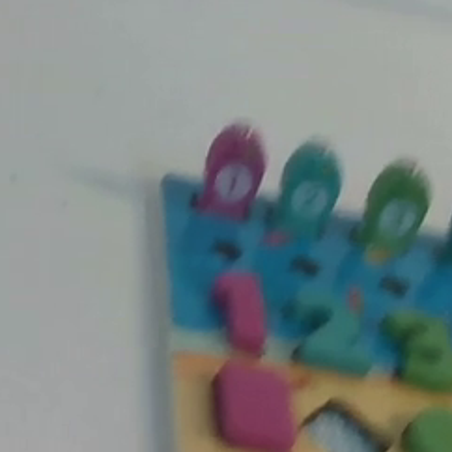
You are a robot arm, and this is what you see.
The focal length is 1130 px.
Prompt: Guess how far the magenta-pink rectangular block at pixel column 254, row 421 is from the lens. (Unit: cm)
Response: Approx. 35.6 cm

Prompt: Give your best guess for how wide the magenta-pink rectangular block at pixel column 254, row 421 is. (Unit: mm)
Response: Approx. 25 mm

